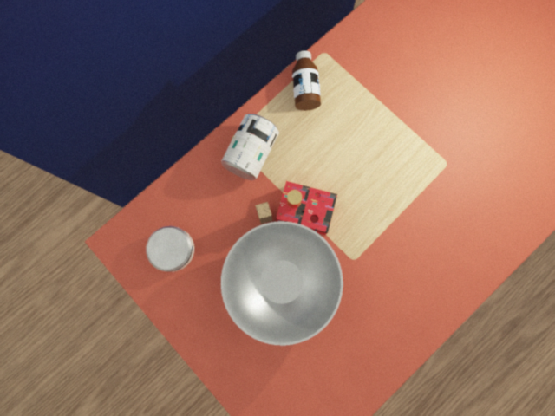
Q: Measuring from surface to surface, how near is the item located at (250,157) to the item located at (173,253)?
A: 0.144 m
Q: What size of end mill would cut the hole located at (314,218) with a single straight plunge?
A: 0.016 m
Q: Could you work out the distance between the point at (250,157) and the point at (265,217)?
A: 0.115 m
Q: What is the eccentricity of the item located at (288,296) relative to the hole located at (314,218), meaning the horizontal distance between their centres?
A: 0.130 m
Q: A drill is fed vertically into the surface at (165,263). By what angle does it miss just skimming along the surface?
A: 89 deg
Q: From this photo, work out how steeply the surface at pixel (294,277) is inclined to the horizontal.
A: 0 deg
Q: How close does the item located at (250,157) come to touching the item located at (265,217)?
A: 0.056 m
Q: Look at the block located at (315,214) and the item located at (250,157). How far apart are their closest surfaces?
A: 0.055 m
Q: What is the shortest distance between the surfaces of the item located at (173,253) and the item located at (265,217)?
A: 0.136 m
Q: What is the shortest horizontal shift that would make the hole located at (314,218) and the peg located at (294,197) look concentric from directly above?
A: 0.050 m
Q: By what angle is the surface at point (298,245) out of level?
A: 42 deg
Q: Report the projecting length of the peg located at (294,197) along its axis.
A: 0.042 m
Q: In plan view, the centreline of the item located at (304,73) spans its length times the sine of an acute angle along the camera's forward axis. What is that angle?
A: 86 deg
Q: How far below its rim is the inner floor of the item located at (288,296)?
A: 0.084 m
